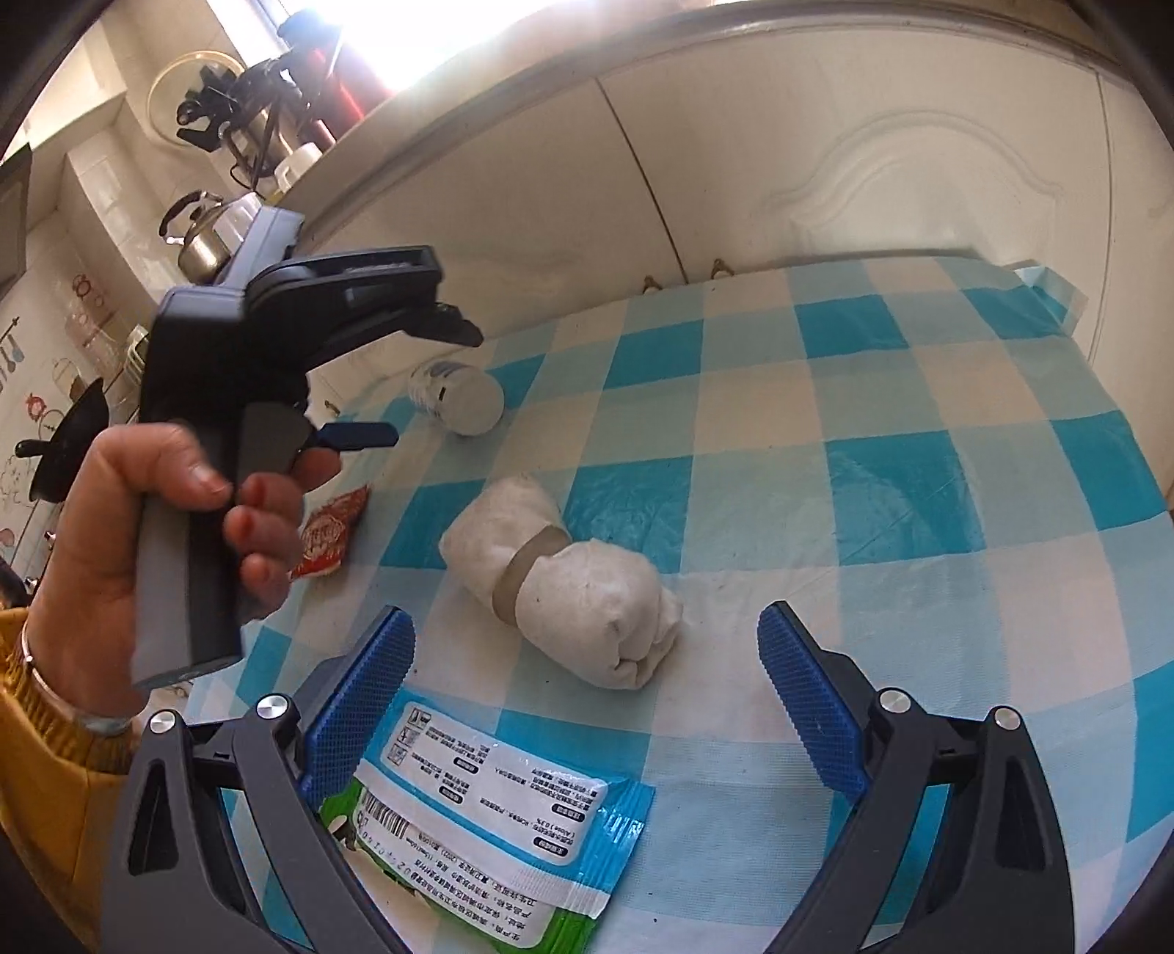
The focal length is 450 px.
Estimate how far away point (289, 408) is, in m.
0.15
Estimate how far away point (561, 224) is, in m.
0.28
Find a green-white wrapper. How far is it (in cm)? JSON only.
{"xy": [477, 815], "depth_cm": 10.9}
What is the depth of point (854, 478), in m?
0.15
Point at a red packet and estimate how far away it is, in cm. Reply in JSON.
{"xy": [326, 533], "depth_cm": 24.8}
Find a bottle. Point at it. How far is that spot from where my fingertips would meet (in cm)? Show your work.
Where the fingertips would meet: at (593, 611), depth ≈ 12.9 cm
Bottle: at (458, 397), depth ≈ 24.4 cm
Forward = object depth - fingertip depth = 24.4 - 12.9 = 11.5 cm
Right of the fingertips ≈ -7.5 cm
Down from the fingertips ≈ -8.7 cm
Total distance = sqrt(forward^2 + right^2 + down^2) = sqrt(11.5^2 + (-7.5)^2 + (-8.7)^2) = 16.3 cm
